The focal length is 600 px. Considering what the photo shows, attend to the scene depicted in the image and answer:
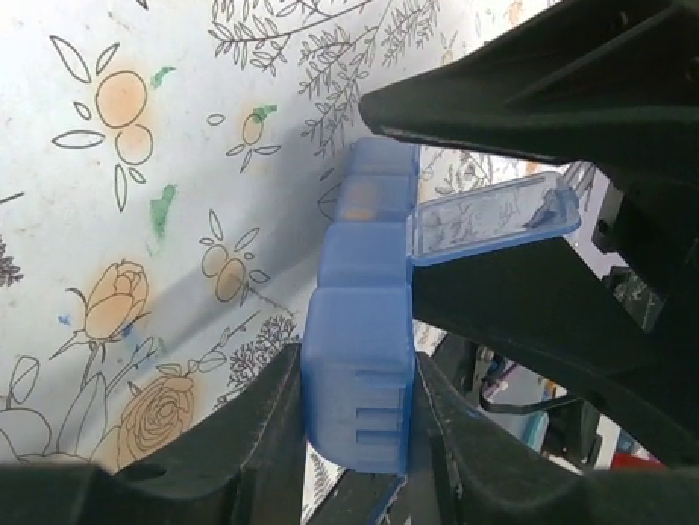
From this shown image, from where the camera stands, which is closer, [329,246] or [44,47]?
[44,47]

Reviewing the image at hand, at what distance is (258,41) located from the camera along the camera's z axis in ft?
0.504

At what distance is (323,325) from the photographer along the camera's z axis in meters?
0.123

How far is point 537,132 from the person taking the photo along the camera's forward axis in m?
0.137

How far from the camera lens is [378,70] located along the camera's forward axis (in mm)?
210

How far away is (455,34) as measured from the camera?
260 millimetres

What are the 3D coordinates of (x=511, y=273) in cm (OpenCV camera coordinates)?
(5.5, 0.4, 20.0)

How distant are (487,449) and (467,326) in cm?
10.7

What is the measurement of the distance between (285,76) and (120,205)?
0.063 meters

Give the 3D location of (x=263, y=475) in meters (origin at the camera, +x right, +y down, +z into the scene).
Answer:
(-0.011, 0.027, 0.074)

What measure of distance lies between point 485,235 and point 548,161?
29 mm

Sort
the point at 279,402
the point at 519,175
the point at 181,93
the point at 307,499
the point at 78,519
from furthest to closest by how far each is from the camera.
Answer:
the point at 519,175, the point at 307,499, the point at 181,93, the point at 279,402, the point at 78,519

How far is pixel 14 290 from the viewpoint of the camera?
113 millimetres

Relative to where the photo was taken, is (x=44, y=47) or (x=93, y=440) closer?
(x=44, y=47)

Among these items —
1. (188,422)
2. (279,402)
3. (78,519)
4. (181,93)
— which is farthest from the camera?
(188,422)

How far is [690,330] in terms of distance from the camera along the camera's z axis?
16.9 cm

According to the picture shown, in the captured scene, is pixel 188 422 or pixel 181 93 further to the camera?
pixel 188 422

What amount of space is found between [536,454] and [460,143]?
0.087 meters

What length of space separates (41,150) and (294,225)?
0.292ft

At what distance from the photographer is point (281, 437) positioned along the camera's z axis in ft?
0.299

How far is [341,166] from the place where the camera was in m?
0.205

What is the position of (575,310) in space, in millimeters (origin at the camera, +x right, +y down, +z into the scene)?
(73, 15, 190)

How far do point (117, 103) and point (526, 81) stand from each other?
99 millimetres
